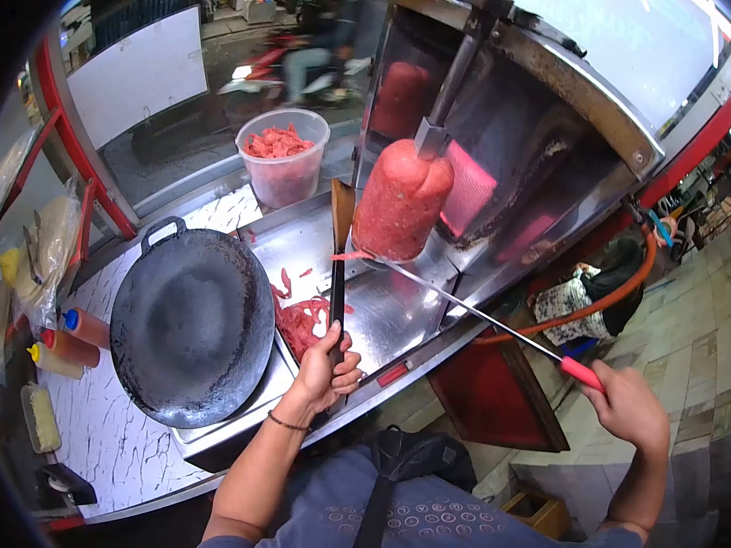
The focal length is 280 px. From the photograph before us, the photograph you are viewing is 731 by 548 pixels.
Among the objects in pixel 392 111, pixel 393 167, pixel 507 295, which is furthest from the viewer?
pixel 507 295

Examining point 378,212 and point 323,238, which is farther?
point 323,238

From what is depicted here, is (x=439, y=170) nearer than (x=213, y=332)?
Yes

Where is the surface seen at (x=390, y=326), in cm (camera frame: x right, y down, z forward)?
(5.1, 10.5, 56.0)

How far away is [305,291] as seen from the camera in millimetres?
558

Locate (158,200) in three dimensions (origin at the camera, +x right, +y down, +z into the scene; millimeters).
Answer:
(-624, -222, 649)

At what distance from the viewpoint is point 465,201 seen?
46.8cm

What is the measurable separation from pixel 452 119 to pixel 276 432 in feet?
1.799

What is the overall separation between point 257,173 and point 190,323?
36.2cm

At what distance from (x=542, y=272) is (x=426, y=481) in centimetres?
49.3

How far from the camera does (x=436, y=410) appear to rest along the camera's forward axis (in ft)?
4.548

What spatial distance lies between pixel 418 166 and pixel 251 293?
0.313 metres

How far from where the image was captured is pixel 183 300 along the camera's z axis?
41.1cm

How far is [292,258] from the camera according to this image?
0.593 meters

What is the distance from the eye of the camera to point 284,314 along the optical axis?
0.536 m

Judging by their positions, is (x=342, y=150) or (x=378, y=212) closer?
(x=378, y=212)

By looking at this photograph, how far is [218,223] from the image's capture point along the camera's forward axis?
64.8 cm

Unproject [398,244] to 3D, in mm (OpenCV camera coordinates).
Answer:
(50, -45, 427)

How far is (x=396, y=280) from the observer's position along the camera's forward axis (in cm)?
59.8

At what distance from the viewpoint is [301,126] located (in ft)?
2.100

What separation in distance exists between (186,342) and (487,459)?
174.5 centimetres

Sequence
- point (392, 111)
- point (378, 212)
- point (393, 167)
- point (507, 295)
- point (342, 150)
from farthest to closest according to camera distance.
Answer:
point (342, 150) > point (507, 295) > point (392, 111) > point (378, 212) > point (393, 167)

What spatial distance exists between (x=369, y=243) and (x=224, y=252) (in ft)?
0.828
